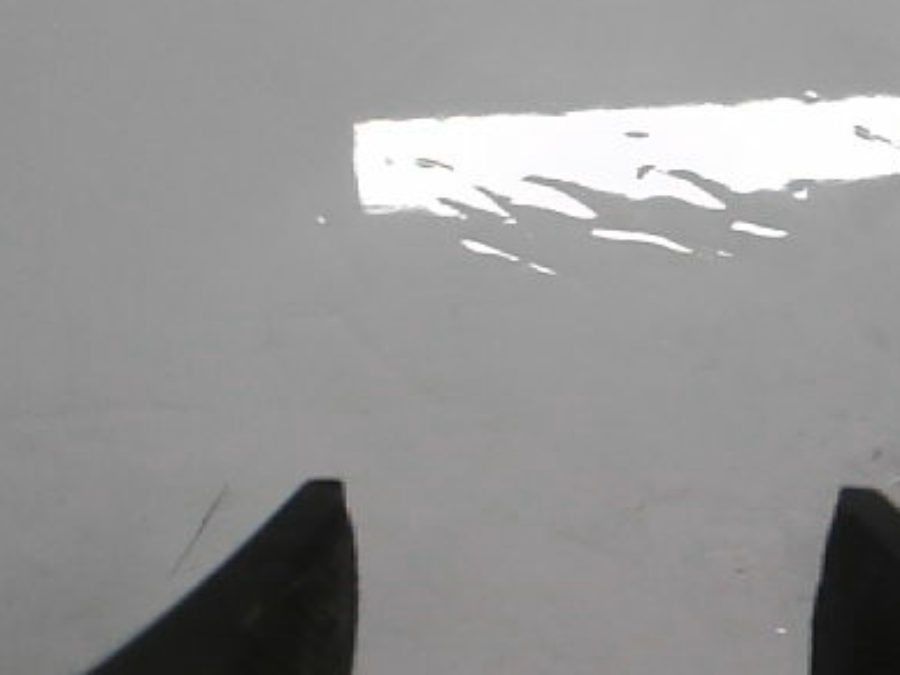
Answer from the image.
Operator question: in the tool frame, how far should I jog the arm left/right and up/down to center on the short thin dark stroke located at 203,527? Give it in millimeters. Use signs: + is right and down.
[-70, 52]
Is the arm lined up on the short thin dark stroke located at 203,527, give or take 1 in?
Nope
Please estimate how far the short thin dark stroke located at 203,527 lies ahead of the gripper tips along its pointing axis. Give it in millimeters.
83
